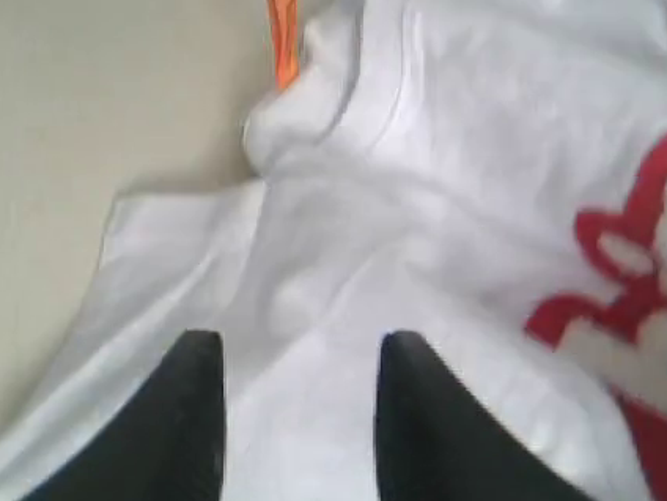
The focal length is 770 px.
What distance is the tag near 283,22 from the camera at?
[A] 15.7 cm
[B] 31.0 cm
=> B
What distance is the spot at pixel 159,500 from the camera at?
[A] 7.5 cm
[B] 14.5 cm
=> A
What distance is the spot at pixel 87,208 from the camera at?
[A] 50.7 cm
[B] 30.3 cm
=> B
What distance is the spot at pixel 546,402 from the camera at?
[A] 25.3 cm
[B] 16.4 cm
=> A
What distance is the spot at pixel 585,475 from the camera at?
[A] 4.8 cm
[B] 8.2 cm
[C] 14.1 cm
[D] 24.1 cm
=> D
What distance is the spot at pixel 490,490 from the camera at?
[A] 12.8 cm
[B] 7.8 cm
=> B
